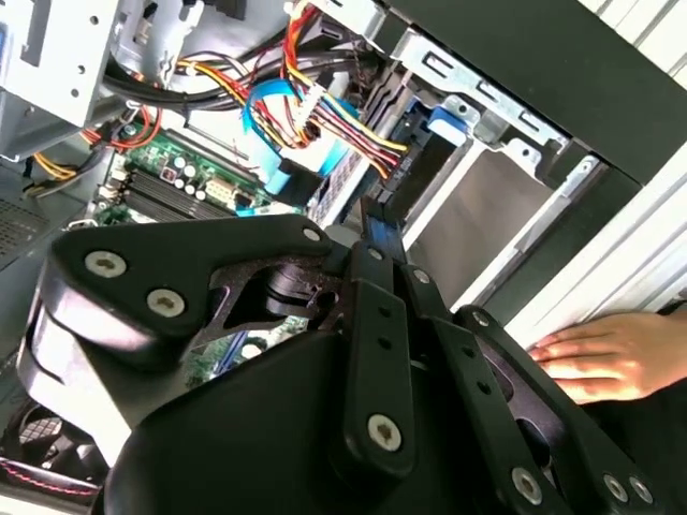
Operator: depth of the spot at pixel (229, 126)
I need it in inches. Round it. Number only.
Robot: 13
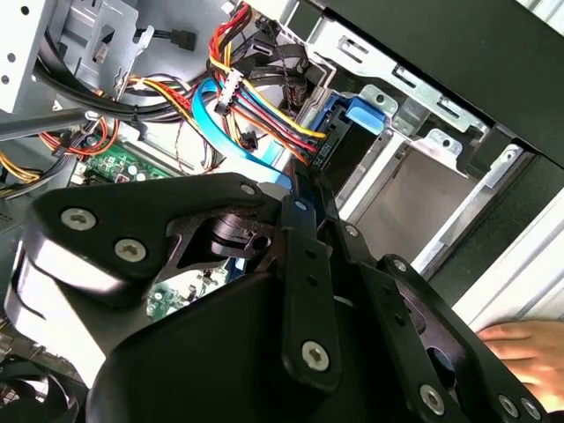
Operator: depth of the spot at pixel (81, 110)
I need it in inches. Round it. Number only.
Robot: 11
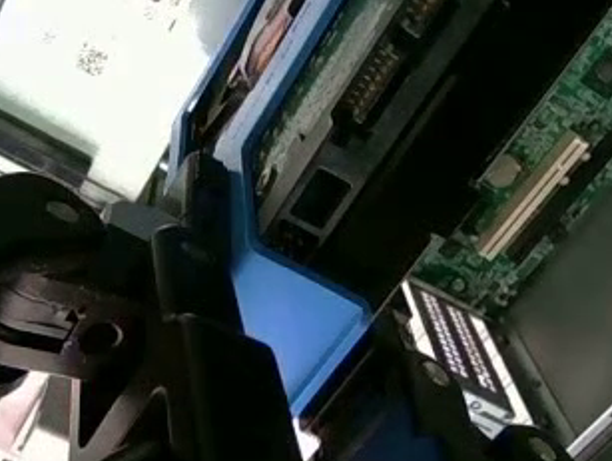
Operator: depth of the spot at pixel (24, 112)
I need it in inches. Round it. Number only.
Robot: 11
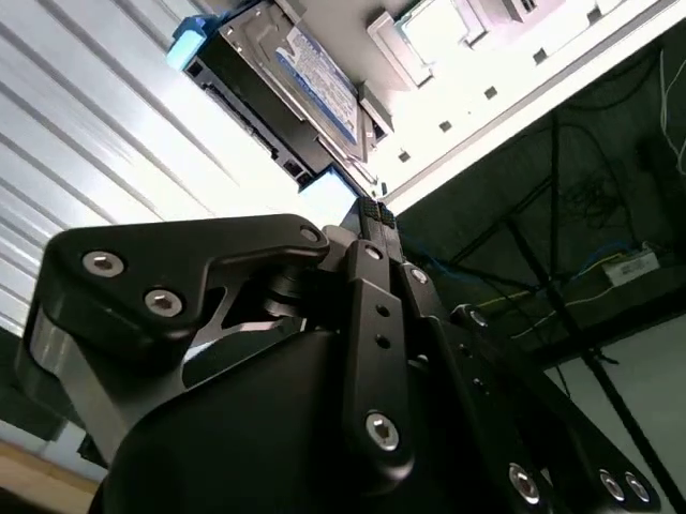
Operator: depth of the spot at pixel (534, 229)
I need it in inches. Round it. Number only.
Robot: 52
